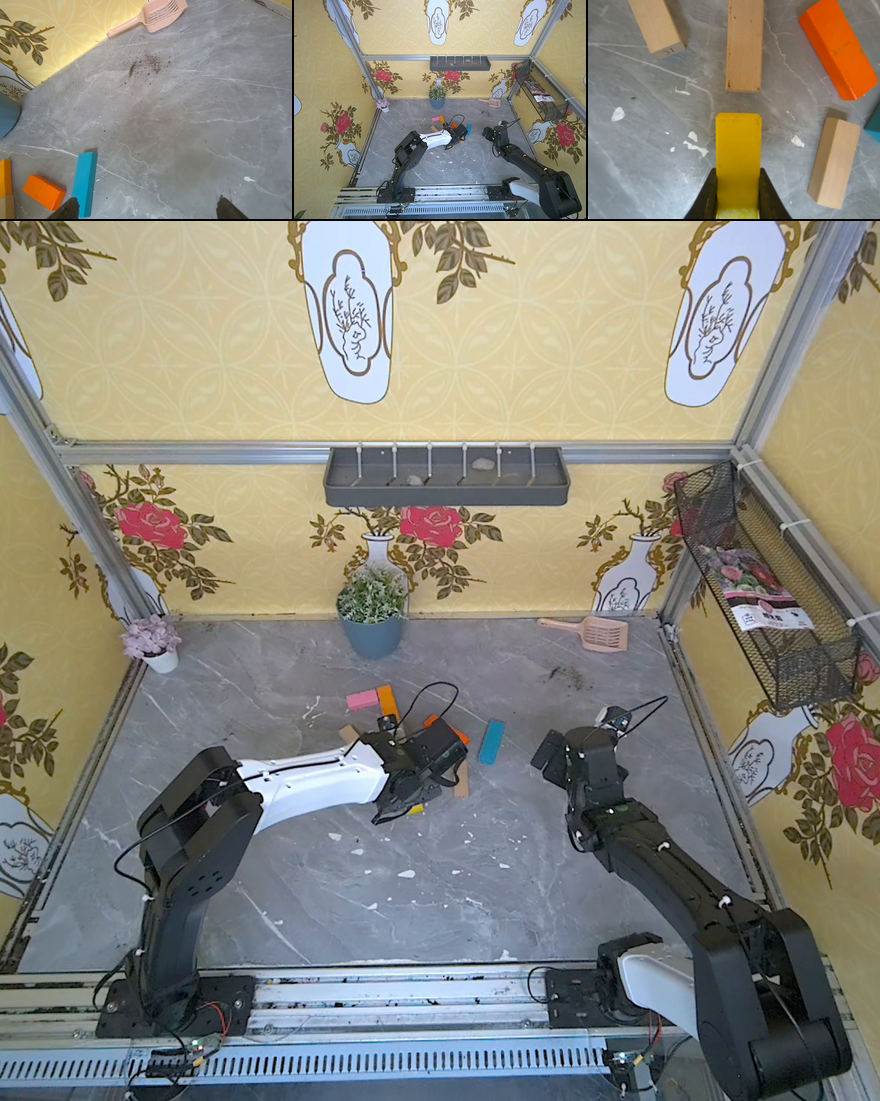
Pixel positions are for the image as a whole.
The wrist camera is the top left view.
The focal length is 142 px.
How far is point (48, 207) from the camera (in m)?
0.229
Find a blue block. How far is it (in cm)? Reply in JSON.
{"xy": [84, 183], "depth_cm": 22.2}
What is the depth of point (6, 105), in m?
0.359
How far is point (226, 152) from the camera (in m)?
0.184
